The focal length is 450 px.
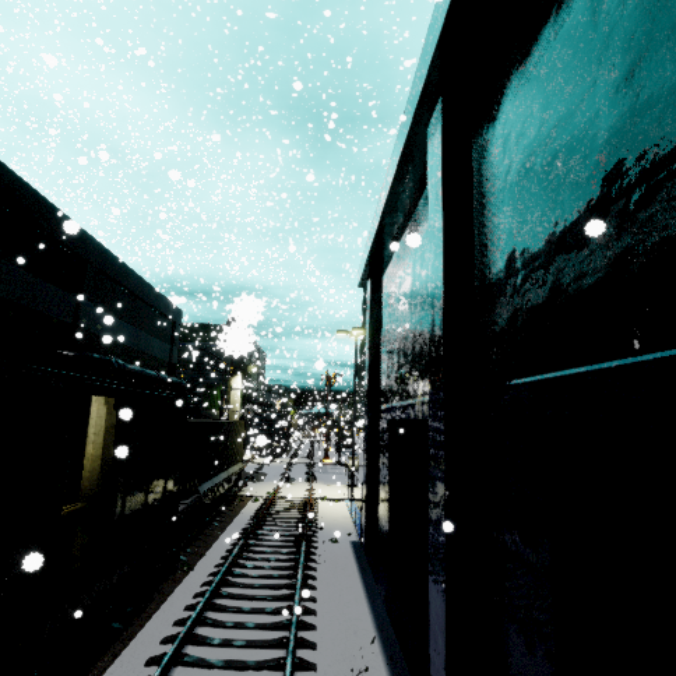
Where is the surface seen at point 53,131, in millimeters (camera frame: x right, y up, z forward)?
(-5544, 4014, 8525)

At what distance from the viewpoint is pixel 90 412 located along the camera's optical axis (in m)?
13.4

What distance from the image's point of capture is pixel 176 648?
800 centimetres

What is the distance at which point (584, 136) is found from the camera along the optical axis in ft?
14.1

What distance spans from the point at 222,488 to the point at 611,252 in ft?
67.0

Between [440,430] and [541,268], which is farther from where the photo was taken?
[440,430]

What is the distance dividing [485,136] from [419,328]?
15.9 feet

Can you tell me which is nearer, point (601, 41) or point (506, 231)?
point (601, 41)

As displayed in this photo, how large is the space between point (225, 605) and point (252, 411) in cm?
5400

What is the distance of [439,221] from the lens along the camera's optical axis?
747 cm

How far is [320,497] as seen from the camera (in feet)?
83.4

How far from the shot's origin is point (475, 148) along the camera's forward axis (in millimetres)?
7338

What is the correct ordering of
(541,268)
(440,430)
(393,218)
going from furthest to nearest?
(393,218) > (440,430) > (541,268)

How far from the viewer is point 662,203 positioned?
3283mm

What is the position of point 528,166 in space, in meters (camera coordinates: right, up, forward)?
(2.27, 2.05, 5.42)

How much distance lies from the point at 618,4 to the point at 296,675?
9.99m

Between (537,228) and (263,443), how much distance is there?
4.49 m

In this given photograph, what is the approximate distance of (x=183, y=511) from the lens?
13.8 meters

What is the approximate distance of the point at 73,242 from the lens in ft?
51.0

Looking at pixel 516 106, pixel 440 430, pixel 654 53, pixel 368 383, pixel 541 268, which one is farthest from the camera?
pixel 368 383

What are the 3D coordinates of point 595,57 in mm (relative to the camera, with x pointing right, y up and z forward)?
(2349, 2561, 4164)

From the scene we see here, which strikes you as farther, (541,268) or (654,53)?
(541,268)

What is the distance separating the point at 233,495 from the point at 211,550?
31.6ft
